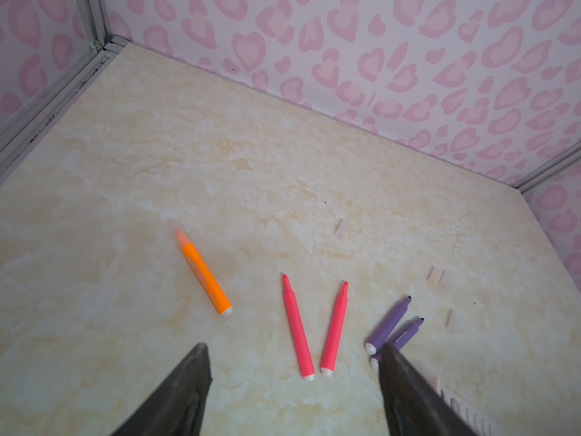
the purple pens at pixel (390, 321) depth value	35.6 cm
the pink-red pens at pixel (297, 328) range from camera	30.6 cm
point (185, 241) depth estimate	31.6 cm
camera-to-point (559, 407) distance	39.6 cm
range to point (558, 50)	50.5 cm
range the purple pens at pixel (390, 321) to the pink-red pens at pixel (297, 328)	14.8 cm
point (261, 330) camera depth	30.2 cm
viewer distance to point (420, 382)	7.1 cm
